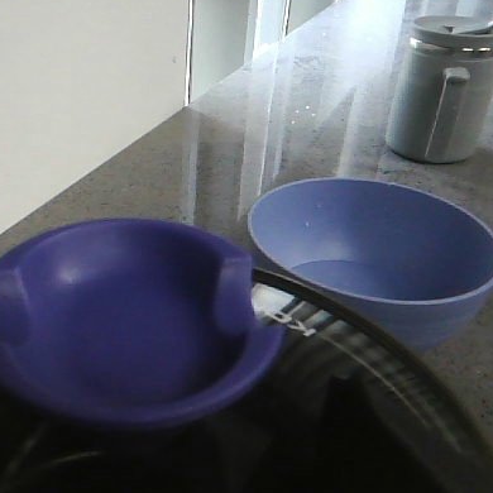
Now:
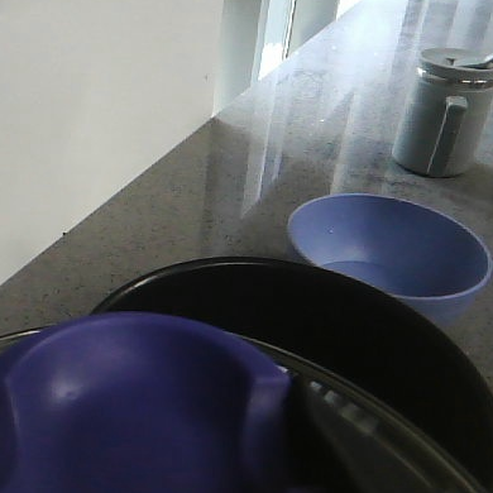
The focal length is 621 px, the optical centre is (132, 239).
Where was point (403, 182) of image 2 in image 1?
[398, 170]
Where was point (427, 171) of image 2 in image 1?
[426, 156]
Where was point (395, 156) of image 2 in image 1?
[388, 141]
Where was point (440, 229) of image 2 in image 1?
[439, 218]
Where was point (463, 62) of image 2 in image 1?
[463, 29]
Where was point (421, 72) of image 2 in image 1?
[415, 43]
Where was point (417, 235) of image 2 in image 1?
[412, 227]
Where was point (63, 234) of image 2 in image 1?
out of view
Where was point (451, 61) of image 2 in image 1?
[450, 28]
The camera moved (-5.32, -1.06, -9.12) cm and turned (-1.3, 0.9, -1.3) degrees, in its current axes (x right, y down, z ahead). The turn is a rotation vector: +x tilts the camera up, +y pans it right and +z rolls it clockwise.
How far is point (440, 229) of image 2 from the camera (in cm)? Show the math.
Match in image 1: (439, 218)
Lens distortion: small
Corrected for the turn = (439, 218) rotated by (1.3, -0.9, 1.3) degrees = (428, 211)
Shift in y = 211 - 229 = -18 px
Pixels from centre = 211 - 239 = -28 px
Depth = (focal length * move down - pixels from centre * move ahead) / shift = (621 * (-1.06) - (-28) * (-9.12)) / (-18) = (-658.26 - 255.36) / (-18) = -913.62 / (-18) = 50.8 cm
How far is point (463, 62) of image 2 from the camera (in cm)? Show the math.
Match in image 1: (463, 29)
Lens distortion: small
Corrected for the turn = (463, 29) rotated by (1.3, -0.9, 1.3) degrees = (458, 22)
Shift in y = 22 - 62 = -40 px
Pixels from centre = 22 - 239 = -217 px
Depth = (focal length * move down - pixels from centre * move ahead) / shift = (621 * (-1.06) - (-217) * (-9.12)) / (-40) = (-658.26 - 1979.04) / (-40) = -2637.3 / (-40) = 65.9 cm
